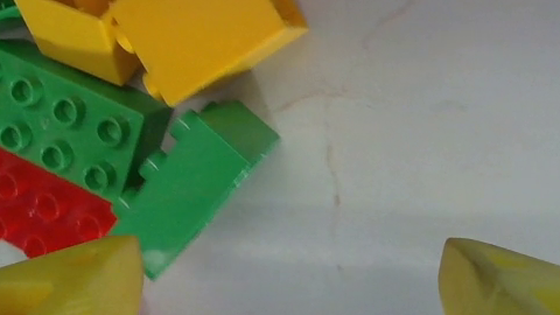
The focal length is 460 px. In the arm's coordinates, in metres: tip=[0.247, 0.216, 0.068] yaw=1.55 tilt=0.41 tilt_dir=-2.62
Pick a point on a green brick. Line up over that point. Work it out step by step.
Green brick: pixel (195, 173)
Going straight down, the gripper lands at: (328, 181)
Error right in the image ≈ -0.031 m
Error up in the image ≈ 0.009 m
Image right, in the arm's axes = (cos(yaw), sin(yaw)) = (cos(1.55), sin(1.55)) = (0.021, 1.000)
Image up, in the arm's axes = (-sin(yaw), cos(yaw)) = (-1.000, 0.021)
Move = error right * image right + error up * image up = -0.031 * (0.021, 1.000) + 0.009 * (-1.000, 0.021) = (-0.010, -0.031) m
Goal = tip + move = (0.247, 0.216) + (-0.010, -0.031) = (0.237, 0.185) m
Length of the move = sqrt((-0.010)^2 + (-0.031)^2) = 0.033 m
Lined up before the move (within 0.02 m)? 0.033 >= 0.02, so no
